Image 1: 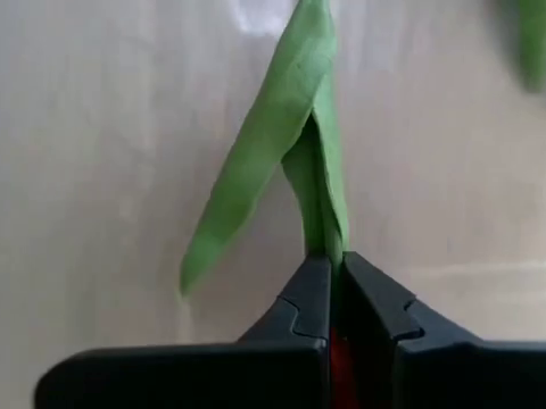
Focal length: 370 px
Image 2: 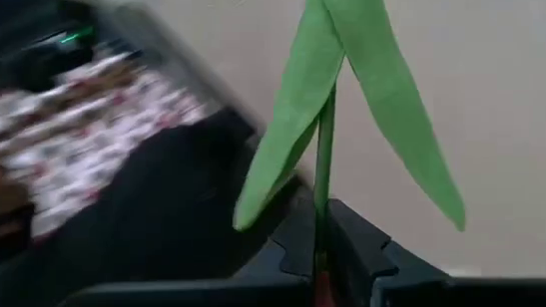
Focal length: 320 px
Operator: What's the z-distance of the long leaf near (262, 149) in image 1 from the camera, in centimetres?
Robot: about 10.7 centimetres
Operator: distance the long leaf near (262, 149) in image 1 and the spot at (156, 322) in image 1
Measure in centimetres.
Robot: about 6.2 centimetres
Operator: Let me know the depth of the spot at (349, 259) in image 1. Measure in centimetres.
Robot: about 9.5 centimetres
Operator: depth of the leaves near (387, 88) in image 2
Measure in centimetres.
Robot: about 8.6 centimetres
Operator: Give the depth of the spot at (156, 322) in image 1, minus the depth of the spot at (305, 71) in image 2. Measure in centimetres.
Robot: 2.6 centimetres
